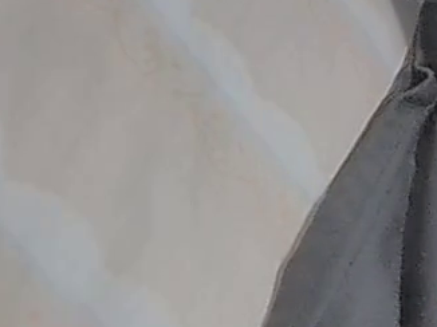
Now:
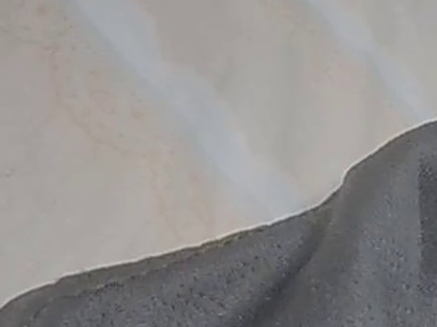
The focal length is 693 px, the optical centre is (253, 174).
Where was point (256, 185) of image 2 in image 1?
out of view
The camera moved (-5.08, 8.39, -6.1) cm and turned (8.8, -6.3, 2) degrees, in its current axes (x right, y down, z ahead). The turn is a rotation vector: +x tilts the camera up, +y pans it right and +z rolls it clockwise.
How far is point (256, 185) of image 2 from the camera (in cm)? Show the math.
In image 1: out of view, so can't triangulate
Depth by eye ≈ 14.7 cm
